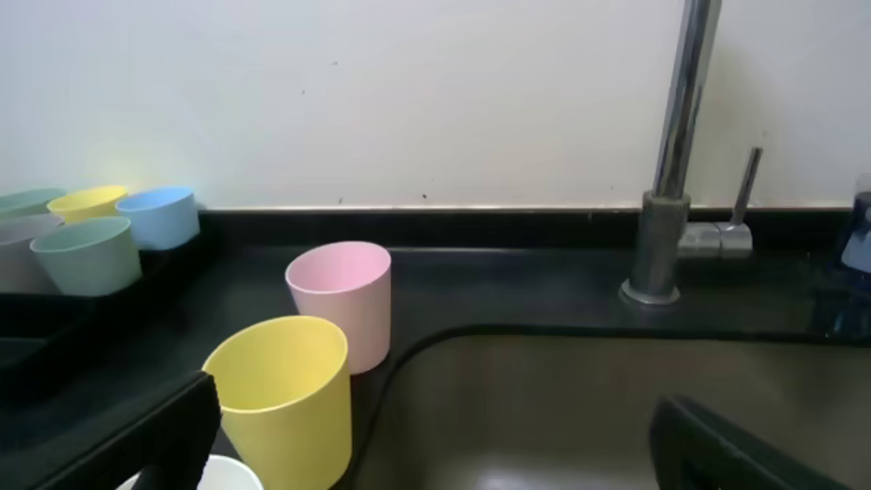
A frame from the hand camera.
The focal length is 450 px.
Is a small rightward camera yaw a good way to centre the faucet?
Answer: yes
If the arm is centered on the faucet and needs to be centered on the pink cup, does it move right or left in the camera view?
Answer: left
